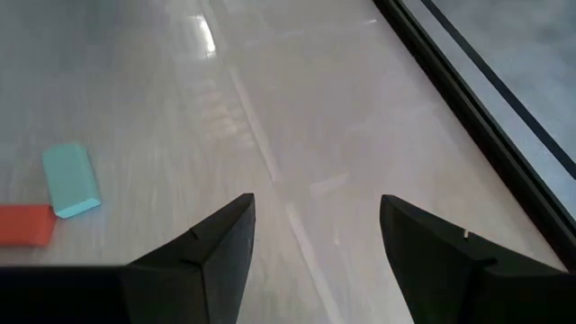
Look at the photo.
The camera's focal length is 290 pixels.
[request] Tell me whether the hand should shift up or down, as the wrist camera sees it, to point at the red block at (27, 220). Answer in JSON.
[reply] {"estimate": "down"}
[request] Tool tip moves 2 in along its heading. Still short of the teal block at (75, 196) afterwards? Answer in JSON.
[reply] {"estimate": true}
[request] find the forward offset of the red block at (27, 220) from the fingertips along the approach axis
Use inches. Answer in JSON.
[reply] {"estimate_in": 3.9}
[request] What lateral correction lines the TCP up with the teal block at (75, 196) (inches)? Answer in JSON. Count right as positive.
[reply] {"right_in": -7.3}
